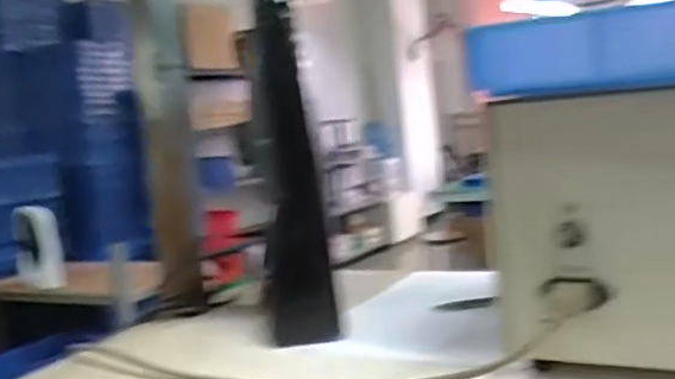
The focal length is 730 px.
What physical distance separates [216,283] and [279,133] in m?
0.263

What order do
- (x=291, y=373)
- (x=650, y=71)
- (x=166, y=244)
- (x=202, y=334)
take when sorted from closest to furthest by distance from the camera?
(x=650, y=71), (x=291, y=373), (x=202, y=334), (x=166, y=244)

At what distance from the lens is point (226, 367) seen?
0.598 metres

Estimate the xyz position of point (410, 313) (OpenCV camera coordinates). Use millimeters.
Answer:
(68, 115, 680)

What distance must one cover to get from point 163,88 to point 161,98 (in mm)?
11

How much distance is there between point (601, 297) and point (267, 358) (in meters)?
0.280

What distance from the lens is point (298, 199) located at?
2.081ft

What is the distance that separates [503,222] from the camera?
0.506 meters

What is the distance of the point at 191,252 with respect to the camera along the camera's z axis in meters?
0.798

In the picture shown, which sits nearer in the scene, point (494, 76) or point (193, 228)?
point (494, 76)

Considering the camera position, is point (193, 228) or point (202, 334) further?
point (193, 228)

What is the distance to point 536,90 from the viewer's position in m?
0.457

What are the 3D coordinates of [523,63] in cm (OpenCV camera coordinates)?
(11.7, -7.9, 45.5)

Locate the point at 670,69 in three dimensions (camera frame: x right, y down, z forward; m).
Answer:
(0.190, -0.068, 0.408)

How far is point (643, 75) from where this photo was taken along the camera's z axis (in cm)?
41.6

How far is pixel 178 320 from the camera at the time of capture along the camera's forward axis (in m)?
0.755

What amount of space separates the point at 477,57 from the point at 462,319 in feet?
0.877

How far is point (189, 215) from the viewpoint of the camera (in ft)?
2.610

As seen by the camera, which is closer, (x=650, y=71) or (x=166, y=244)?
(x=650, y=71)

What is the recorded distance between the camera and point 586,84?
43.6cm

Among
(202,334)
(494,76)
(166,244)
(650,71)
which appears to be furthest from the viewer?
(166,244)

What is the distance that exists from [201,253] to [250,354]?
0.680 ft

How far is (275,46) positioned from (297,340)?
25.4cm
